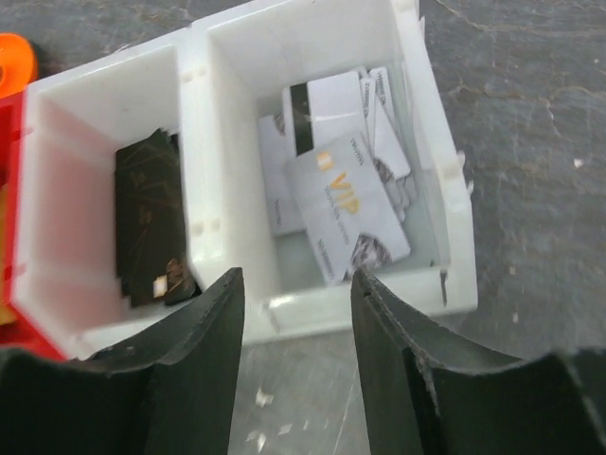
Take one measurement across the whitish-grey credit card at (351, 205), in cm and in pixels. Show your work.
Actual size ≈ 5.3 cm
Endpoints: (305, 224), (385, 192)
Size in the image = √((385 − 305)² + (224 − 192)²) = 86 px
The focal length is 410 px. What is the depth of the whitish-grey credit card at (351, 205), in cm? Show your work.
Distance from the camera = focal length × actual size / size in the image = 410 × 5.3 / 86 = 25.3 cm
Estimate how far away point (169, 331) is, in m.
0.088
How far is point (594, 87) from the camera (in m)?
0.242
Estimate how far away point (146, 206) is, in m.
0.292
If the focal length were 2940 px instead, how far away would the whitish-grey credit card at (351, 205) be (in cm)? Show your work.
Distance from the camera = focal length × actual size / size in the image = 2940 × 5.3 / 86 = 181.2 cm
